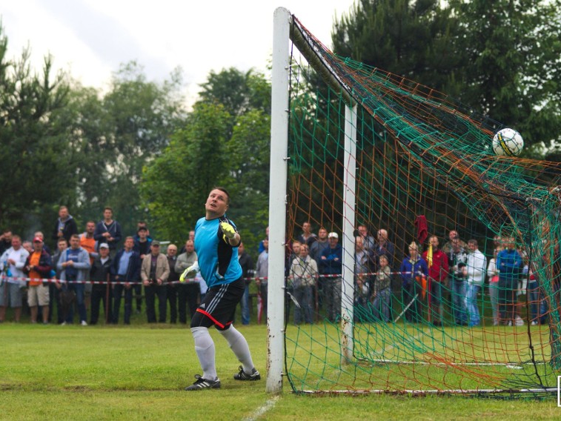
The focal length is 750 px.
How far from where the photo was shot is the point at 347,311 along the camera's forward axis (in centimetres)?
898

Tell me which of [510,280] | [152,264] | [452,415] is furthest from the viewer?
[152,264]

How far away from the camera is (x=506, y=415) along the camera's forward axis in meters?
5.65

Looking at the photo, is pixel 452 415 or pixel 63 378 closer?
pixel 452 415

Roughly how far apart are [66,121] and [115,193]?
593 centimetres

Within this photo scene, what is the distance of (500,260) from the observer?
11.0 metres

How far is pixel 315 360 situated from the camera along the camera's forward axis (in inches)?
367

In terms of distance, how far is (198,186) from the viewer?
26920mm

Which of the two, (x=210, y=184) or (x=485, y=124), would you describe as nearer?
(x=485, y=124)

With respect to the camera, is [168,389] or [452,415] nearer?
[452,415]

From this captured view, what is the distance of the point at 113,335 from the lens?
15.0 m

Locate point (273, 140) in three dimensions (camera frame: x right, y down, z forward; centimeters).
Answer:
(-7, -65, 696)

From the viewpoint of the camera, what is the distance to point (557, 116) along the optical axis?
79.6 feet

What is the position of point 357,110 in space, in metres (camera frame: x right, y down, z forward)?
(1.00, -1.30, 9.74)

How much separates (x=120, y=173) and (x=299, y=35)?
4821cm

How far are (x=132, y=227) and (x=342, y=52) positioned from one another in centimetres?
2842

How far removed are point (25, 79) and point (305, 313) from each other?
46.3 ft

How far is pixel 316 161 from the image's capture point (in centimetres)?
1388

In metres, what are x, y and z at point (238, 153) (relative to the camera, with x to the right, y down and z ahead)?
(-1.68, -2.28, 29.92)

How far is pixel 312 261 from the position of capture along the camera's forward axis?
582 inches

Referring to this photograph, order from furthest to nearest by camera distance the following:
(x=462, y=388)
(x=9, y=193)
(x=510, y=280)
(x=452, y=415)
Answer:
(x=9, y=193) → (x=510, y=280) → (x=462, y=388) → (x=452, y=415)

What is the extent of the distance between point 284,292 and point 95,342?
7155 millimetres

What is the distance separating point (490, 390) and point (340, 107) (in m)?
4.21
